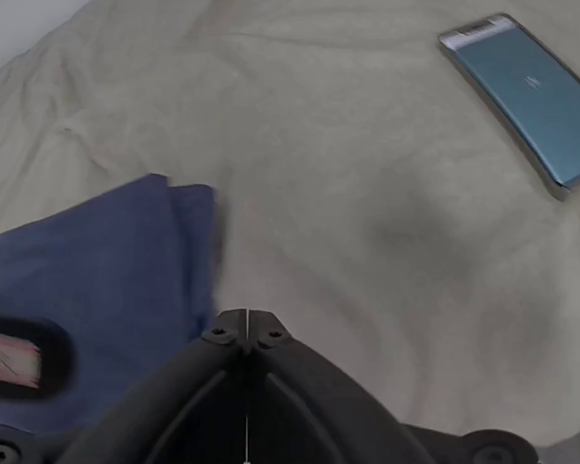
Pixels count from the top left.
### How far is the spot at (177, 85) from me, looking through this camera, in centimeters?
32.4 cm

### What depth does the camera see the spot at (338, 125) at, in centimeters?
25.4 cm

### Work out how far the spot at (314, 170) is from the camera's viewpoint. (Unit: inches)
9.5 in

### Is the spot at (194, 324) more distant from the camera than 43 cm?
no

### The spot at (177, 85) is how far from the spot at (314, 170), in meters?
0.185 m

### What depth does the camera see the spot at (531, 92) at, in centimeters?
20.2 cm

